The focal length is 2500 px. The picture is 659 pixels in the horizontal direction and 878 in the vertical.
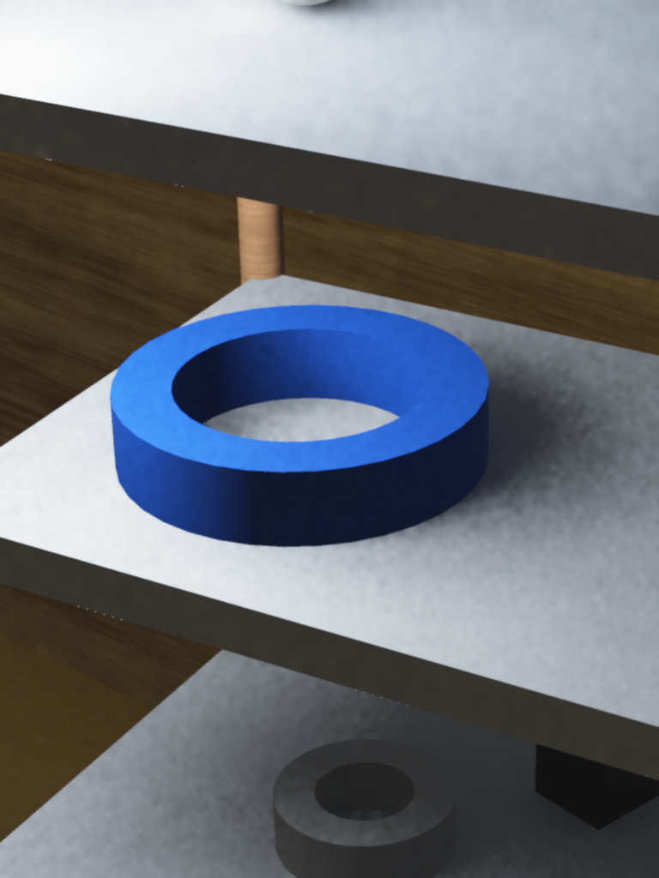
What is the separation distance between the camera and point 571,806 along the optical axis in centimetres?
81.2

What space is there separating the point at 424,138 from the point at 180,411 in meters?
0.152

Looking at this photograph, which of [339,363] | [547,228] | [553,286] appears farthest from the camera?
[553,286]

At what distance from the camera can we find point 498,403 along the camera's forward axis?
0.778 m

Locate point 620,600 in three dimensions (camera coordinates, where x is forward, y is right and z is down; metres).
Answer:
(0.671, 0.078, 0.043)

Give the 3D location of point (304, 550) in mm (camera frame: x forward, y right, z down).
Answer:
(700, -7, 31)

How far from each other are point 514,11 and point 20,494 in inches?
7.88

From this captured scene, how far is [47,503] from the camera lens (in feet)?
2.390

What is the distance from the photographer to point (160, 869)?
793 millimetres

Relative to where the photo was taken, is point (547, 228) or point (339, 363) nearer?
point (547, 228)

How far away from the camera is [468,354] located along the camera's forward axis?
75.5 cm

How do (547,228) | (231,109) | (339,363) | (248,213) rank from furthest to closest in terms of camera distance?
1. (248,213)
2. (339,363)
3. (231,109)
4. (547,228)

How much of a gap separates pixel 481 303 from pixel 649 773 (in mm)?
805

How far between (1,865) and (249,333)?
0.618 ft

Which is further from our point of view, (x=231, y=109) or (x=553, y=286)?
(x=553, y=286)

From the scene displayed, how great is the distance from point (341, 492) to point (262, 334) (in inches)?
3.70

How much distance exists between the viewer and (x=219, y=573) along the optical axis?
69.0cm

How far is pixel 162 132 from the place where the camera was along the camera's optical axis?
0.621 meters

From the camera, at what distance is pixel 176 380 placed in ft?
2.458

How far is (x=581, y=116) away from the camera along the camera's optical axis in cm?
61.6

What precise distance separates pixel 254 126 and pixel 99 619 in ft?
3.898

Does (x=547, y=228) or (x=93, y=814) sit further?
(x=93, y=814)

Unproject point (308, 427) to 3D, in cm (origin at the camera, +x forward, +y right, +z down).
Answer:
(76.7, -0.6, -0.4)
